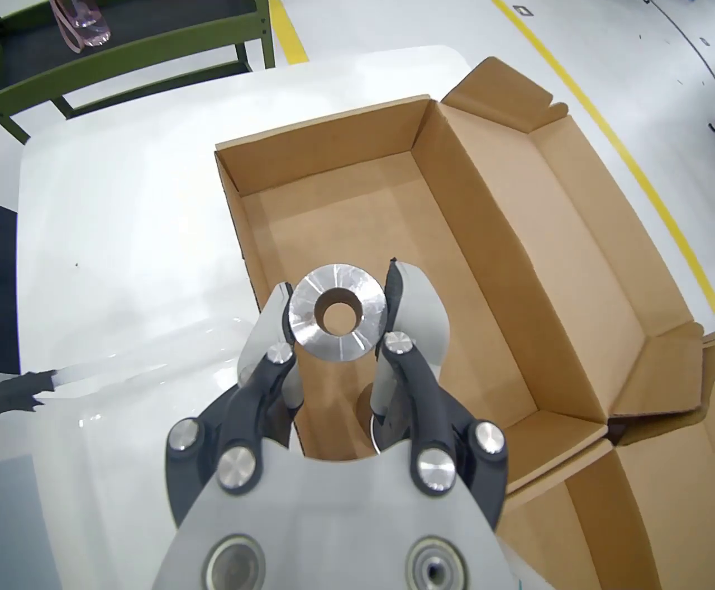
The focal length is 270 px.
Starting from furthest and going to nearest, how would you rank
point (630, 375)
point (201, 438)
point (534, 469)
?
point (630, 375) > point (534, 469) > point (201, 438)

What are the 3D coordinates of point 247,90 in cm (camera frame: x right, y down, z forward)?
(-12.5, -23.8, 32.2)

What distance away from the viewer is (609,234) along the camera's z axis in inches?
12.21

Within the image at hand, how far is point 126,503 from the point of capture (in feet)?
0.661

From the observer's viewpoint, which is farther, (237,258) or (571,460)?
(237,258)

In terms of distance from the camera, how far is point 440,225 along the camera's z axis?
11.22 inches

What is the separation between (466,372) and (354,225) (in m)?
0.180

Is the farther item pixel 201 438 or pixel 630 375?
pixel 630 375

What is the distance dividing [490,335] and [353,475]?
0.798 feet

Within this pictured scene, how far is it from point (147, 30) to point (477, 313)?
93.1cm

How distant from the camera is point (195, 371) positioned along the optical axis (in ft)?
0.767

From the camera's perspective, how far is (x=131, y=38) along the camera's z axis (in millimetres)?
568

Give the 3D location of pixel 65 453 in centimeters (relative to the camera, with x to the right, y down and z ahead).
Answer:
(-24.0, 14.5, 20.6)

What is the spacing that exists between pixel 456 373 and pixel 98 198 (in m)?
0.407

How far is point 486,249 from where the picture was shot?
246 millimetres

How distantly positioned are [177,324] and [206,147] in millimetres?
200

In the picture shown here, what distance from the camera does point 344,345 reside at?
0.346 ft

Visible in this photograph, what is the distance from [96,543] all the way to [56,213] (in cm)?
31.5

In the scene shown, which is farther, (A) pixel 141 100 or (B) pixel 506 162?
(A) pixel 141 100

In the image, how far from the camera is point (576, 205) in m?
0.326

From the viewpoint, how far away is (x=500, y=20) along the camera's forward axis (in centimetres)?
140.9

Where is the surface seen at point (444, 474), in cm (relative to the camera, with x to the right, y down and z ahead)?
(2.0, 4.0, 5.5)

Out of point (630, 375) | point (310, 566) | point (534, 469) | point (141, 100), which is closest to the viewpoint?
point (310, 566)
